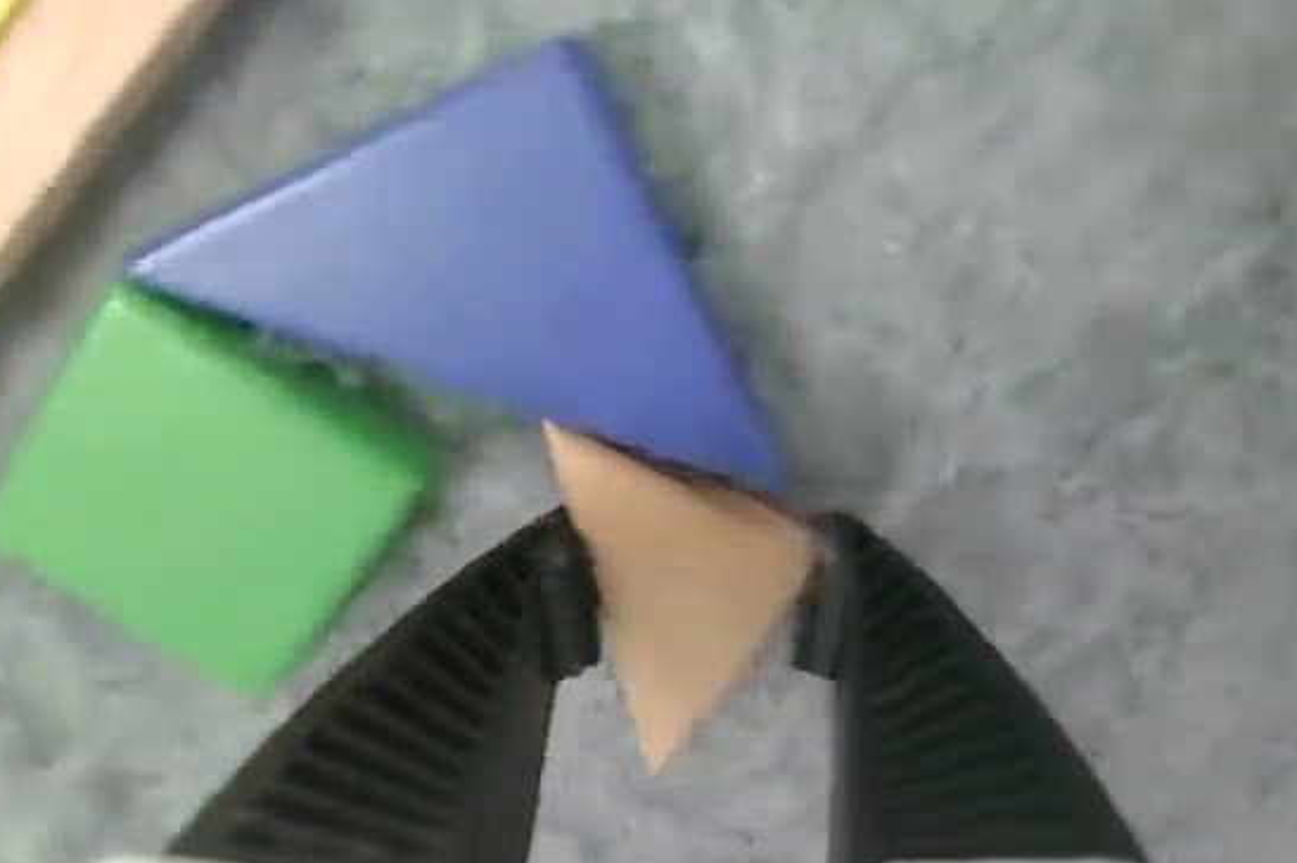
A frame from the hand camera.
How long would a straight line from the tan triangle near <681, 612> to the purple-blue triangle near <482, 261> be (centimeters)? Leave out the unit.
=> 4.4
5 centimeters: is the green square near <207, 482> wider than that?
=> no
